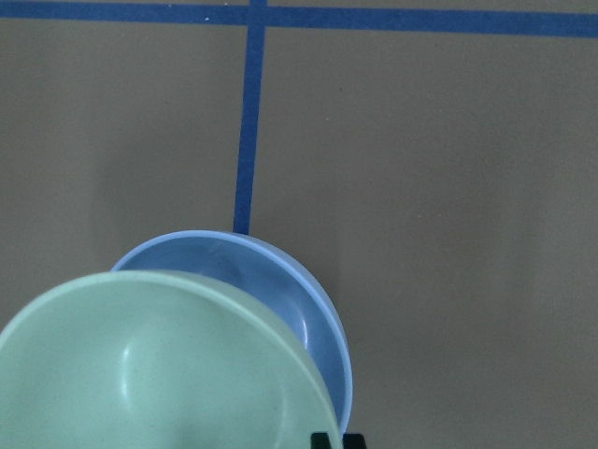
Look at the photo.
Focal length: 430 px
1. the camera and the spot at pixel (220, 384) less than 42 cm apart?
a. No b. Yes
b
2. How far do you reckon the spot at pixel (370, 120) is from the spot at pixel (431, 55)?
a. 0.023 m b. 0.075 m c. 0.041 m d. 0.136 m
c
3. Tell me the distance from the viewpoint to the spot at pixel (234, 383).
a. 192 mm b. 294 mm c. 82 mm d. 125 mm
a
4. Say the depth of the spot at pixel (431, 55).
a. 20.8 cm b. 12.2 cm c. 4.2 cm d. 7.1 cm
a
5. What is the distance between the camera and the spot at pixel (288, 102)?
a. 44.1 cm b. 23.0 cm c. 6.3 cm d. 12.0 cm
b
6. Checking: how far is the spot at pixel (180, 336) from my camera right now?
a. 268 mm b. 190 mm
b
